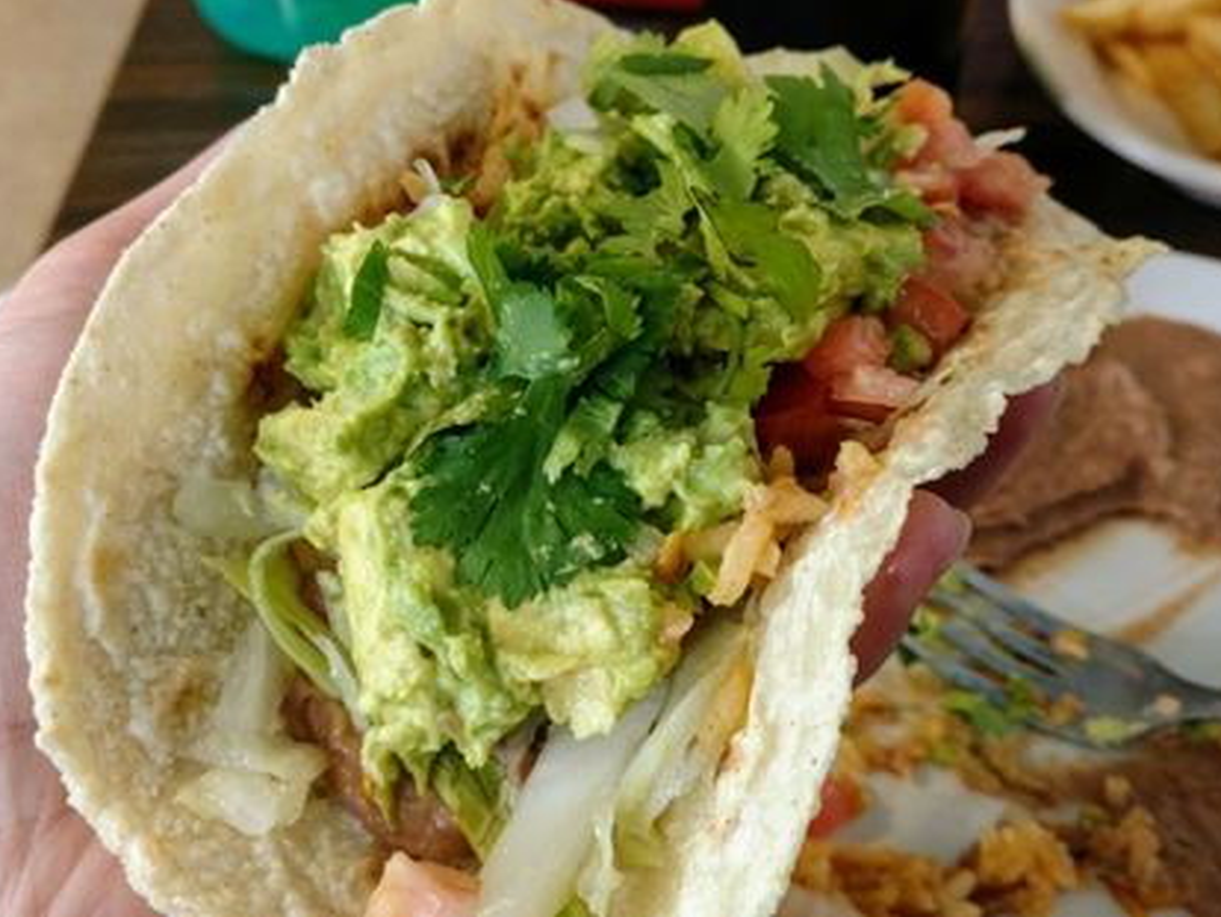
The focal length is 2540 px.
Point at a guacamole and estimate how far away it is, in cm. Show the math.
Position in the image: (564, 399)
Edge pixels: (346, 706), (824, 69)
Size in the image = √((824 - 346)² + (706 - 69)²) = 796 px
Real size ≈ 9.7 cm
Depth = focal length · real size / size in the image = 2540 · 9.7 / 796 = 31.0 cm
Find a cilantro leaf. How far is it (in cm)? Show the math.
Position in the image: (520, 502)
Edge pixels: (423, 473), (632, 538)
Size in the image = √((632 - 423)² + (538 - 473)²) = 219 px
Real size ≈ 2.6 cm
Depth = focal length · real size / size in the image = 2540 · 2.6 / 219 = 30.2 cm
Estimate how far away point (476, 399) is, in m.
0.305
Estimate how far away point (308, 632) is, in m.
0.314
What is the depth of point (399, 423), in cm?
30.8
